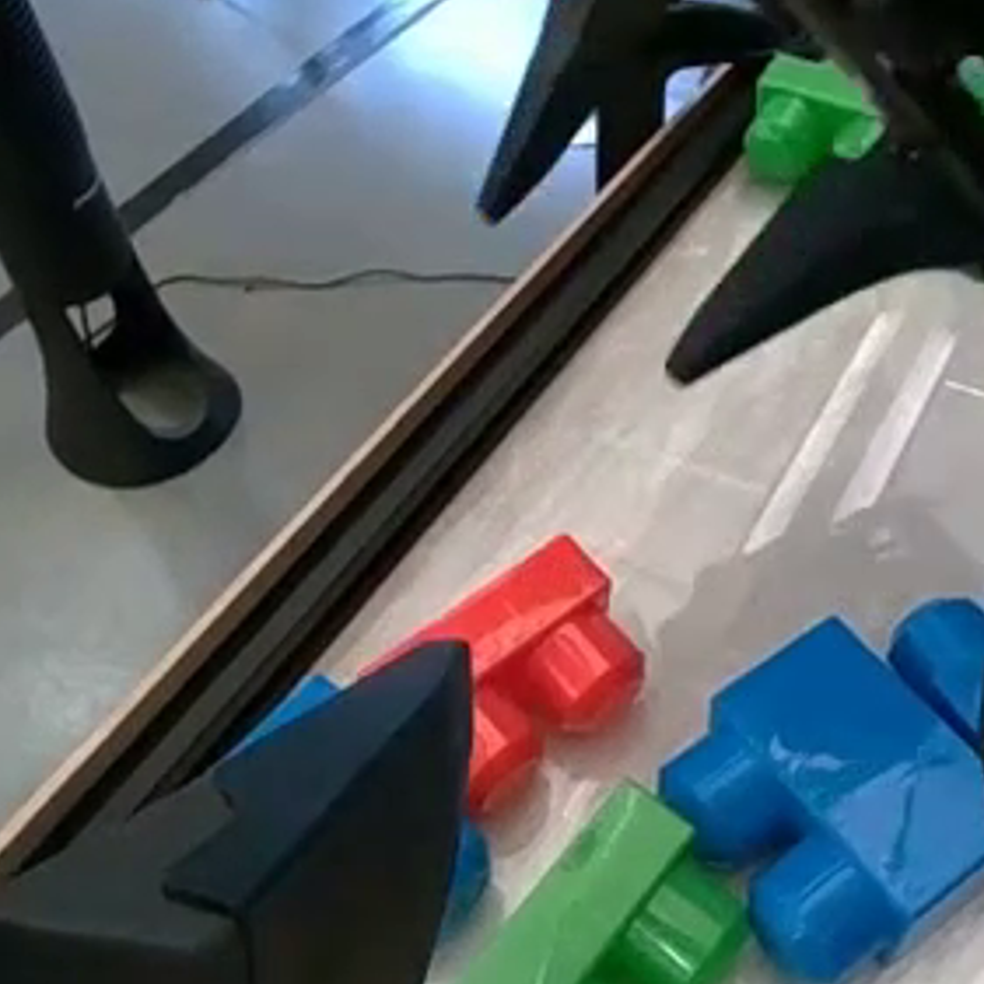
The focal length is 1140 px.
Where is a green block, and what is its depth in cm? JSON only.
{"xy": [625, 933], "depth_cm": 22.7}
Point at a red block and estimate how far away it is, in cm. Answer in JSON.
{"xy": [555, 653], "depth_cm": 27.2}
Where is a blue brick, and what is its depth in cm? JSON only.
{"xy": [835, 779], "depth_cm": 24.1}
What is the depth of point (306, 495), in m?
1.442
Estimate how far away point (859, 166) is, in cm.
27.4
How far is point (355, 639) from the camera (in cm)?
30.2
